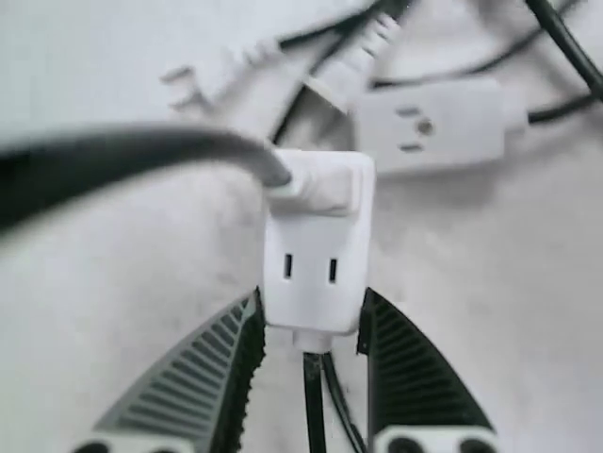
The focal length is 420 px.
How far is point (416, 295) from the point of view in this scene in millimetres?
171

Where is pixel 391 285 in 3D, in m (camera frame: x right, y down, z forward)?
(0.036, 0.023, 0.174)

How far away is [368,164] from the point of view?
0.374 ft

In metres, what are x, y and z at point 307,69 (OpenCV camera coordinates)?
(0.002, -0.067, 0.181)

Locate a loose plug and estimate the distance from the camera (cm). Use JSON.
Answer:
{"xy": [203, 80], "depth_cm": 19.8}

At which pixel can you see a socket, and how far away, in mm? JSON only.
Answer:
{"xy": [311, 269], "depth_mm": 118}

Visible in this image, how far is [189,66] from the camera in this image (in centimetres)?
20.0

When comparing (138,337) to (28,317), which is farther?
(28,317)

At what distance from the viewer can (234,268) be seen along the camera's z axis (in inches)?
7.75

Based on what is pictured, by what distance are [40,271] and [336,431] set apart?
0.587 ft

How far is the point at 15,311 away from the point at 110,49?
155mm

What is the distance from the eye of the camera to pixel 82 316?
0.226 metres

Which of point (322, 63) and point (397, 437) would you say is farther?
point (322, 63)

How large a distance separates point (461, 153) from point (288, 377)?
0.118 meters

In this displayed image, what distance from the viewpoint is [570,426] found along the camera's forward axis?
0.508ft

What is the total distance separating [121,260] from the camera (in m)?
0.217

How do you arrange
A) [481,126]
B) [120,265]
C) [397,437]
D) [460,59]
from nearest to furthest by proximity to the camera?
[397,437] < [481,126] < [460,59] < [120,265]

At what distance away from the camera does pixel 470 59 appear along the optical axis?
6.33 inches

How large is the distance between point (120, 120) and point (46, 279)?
9.8cm
